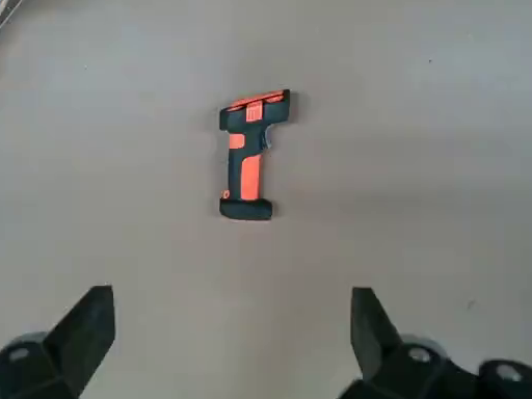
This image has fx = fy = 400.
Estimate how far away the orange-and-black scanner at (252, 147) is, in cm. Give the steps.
Real span ≈ 18.0 cm
Opposite edges: (247, 219), (256, 95)
Apparent span = √((256 − 247)² + (219 − 95)²) = 124 px
Depth = focal length × real span ÷ apparent span = 400 × 18.0 ÷ 124 = 58.1 cm
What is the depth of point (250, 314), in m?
0.653
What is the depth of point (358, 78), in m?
0.593
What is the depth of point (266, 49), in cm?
58.8
